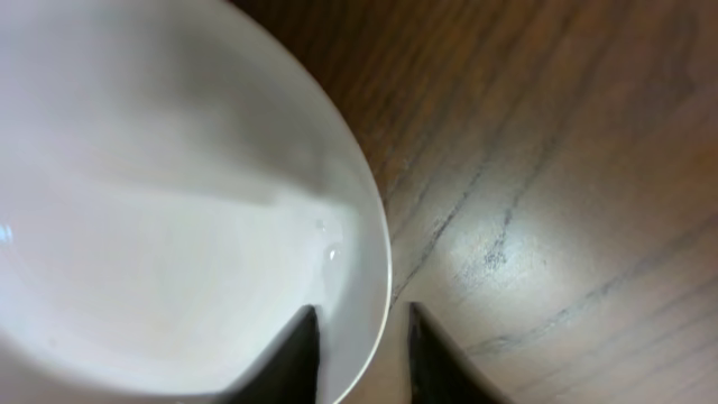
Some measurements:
> What lateral offset separates the white plate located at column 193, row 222 from the gripper's fingertips, in centimetres?
left 5.6cm
> In the approach direction, what's the distance between the fingertips and the white plate, in centimetres?
~3.9cm
> Gripper-frame vertical error to the white plate, in centimetres?
up 1.2cm
